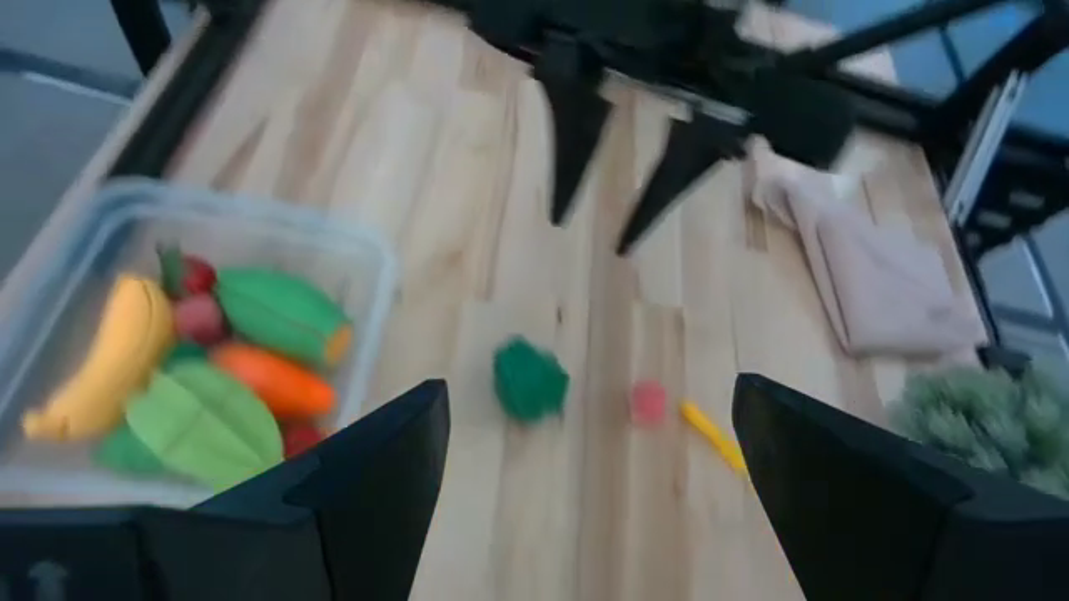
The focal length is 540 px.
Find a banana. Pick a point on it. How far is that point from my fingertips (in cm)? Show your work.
Where the fingertips would meet: at (589, 401), depth: about 11.0 cm
Banana: at (79, 416), depth: about 26.9 cm
Ahead = object depth - fingertip depth = 26.9 - 11.0 = 15.9 cm
Right of the fingertips: about -24.1 cm
Down from the fingertips: about 3.6 cm
Total distance = sqrt(ahead^2 + right^2 + down^2) = sqrt(15.9^2 + (-24.1)^2 + 3.6^2) = 29.1 cm
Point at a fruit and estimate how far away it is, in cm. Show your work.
Position in the image: (291, 389)
Edge pixels: (213, 349), (325, 412)
Apparent size = sqrt((325 - 213)^2 + (412 - 349)^2) = 129 px
Actual size: about 7.3 cm
Depth = focal length * actual size / apparent size = 540 * 7.3 / 129 = 30.6 cm
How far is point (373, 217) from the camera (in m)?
0.412
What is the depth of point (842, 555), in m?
0.074
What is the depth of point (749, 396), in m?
0.100
